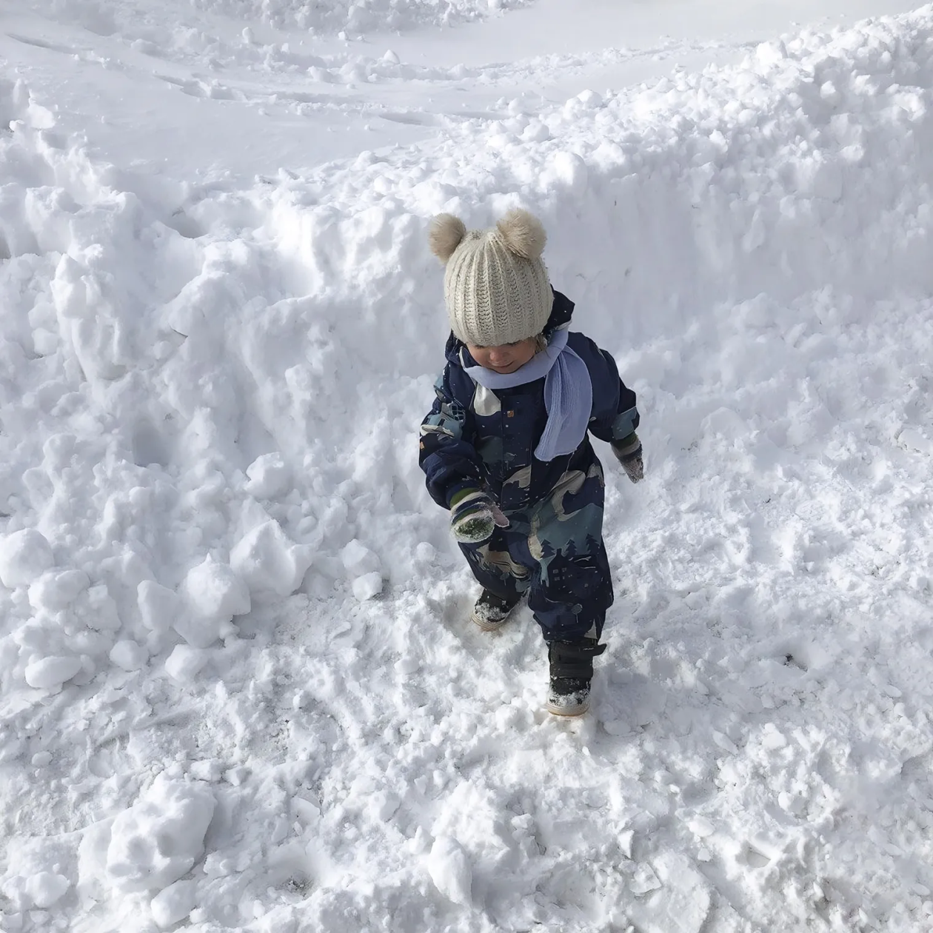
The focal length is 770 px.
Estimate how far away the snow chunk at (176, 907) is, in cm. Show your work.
Edges: (152, 915), (195, 888)
Real span: about 13.0 cm
Span in pixels = sqrt((195 - 152)^2 + (915 - 888)^2) = 51 px
Depth = focal length * real span / span in pixels = 770 * 13.0 / 51 = 196.3 cm
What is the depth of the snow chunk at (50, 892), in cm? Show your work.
Edges: (24, 886), (70, 886)
Real span: about 11.9 cm
Span in pixels = 70 - 24 = 46 px
Depth = focal length * real span / span in pixels = 770 * 11.9 / 46 = 199.2 cm
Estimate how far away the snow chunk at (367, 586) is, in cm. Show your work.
Edges: (351, 586), (383, 586)
Real span: about 11.8 cm
Span in pixels = 383 - 351 = 32 px
Depth = focal length * real span / span in pixels = 770 * 11.8 / 32 = 283.9 cm
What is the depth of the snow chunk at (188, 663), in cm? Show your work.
Edges: (198, 648), (176, 681)
Real span: about 13.1 cm
Span in pixels = sqrt((198 - 176)^2 + (681 - 648)^2) = 40 px
Depth = focal length * real span / span in pixels = 770 * 13.1 / 40 = 252.2 cm
